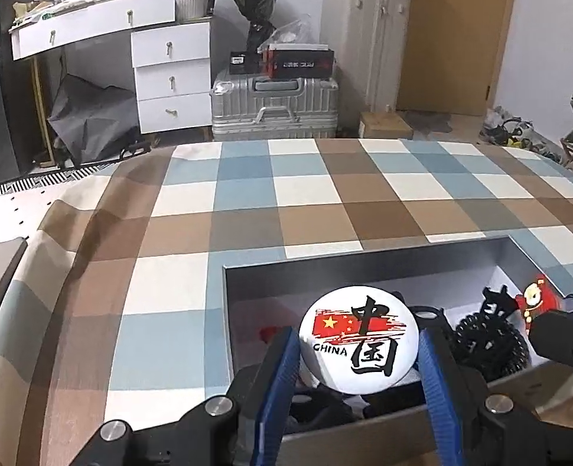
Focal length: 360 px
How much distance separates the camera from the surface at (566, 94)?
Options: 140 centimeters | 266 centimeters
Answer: 140 centimeters
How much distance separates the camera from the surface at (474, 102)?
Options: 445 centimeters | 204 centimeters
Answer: 204 centimeters
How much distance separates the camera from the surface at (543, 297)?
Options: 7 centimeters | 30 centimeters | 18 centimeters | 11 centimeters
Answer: 11 centimeters
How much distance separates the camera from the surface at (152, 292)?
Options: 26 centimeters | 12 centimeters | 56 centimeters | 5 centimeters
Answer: 26 centimeters
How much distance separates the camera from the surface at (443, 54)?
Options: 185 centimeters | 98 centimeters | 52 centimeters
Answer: 185 centimeters
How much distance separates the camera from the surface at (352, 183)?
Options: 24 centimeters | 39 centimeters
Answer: 39 centimeters
